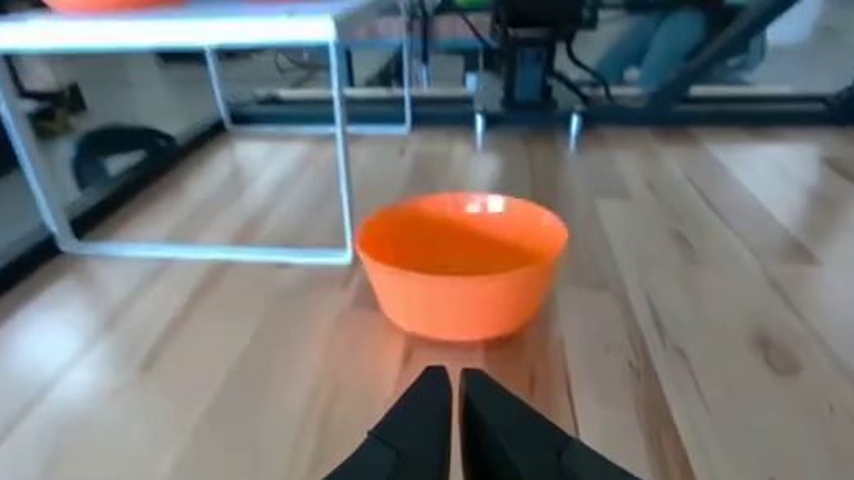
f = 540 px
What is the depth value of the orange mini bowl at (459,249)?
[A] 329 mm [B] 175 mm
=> A
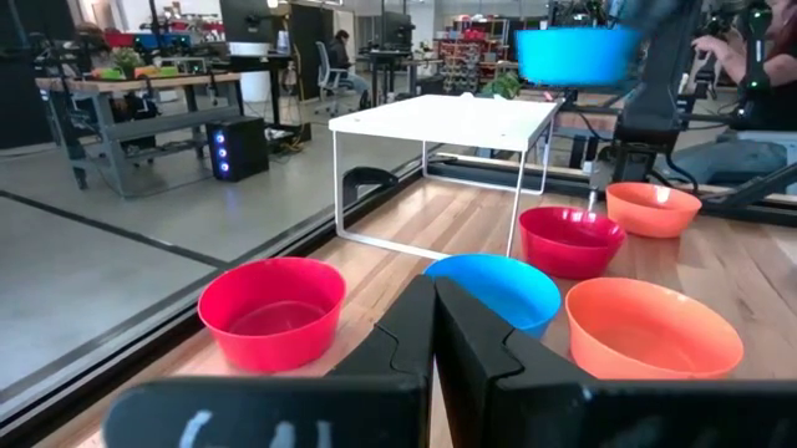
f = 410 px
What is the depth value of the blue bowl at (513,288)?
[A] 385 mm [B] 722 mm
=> A
